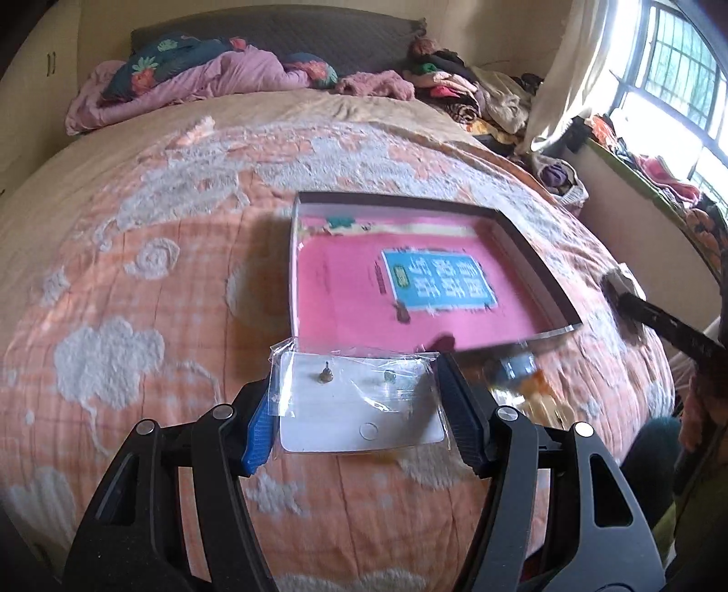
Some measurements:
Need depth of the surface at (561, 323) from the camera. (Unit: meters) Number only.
0.269

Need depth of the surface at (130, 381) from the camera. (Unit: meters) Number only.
0.163

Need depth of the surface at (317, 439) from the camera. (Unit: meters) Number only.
0.082

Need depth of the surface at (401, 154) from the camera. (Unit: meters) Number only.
0.578

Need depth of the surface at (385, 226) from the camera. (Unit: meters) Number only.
0.354

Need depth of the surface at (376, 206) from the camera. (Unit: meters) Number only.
0.352

